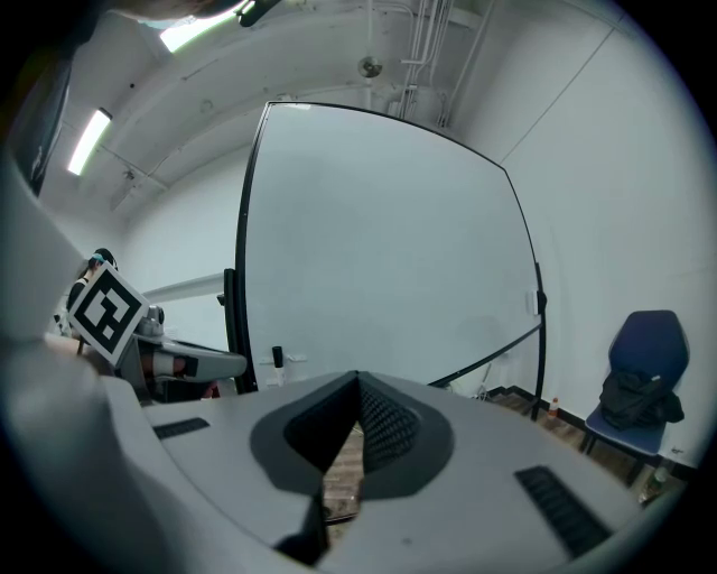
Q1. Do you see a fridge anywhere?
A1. no

Q2. At which pixel can you see a whiteboard, and how far away, in metres?
A2. [381, 258], 0.364 m

Q3. depth from camera for the spot at [369, 364]
A3. ~0.325 m

